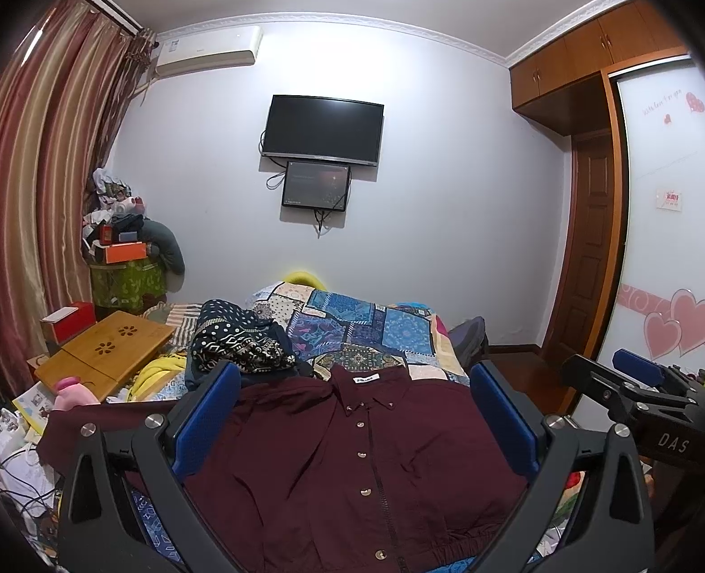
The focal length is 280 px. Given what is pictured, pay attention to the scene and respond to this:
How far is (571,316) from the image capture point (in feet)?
5.648

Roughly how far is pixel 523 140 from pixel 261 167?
2.015 meters

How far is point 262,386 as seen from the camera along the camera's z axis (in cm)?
48.3

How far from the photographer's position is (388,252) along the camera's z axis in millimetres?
1810

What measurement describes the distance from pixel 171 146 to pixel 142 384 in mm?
1771

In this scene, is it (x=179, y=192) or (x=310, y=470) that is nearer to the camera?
(x=310, y=470)

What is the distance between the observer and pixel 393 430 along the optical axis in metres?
0.418

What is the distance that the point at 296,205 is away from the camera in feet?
5.285

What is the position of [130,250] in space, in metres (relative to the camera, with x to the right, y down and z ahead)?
(-1.272, -0.201, 1.192)

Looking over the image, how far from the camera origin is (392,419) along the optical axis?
1.497 ft

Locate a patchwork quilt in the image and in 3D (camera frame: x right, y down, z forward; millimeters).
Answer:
(368, 328), at (57, 149, 985)

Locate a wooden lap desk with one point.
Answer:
(107, 350)

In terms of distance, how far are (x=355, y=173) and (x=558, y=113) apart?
1.700 m

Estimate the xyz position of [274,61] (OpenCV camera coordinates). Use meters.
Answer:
(-0.555, -1.575, 1.395)

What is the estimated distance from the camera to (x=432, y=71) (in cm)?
150.2

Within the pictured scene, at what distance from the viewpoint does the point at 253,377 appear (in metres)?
0.483

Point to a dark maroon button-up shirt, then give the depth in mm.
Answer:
(354,462), 342 mm

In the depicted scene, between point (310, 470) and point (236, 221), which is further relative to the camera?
point (236, 221)

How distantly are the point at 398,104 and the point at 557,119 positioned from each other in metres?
1.352
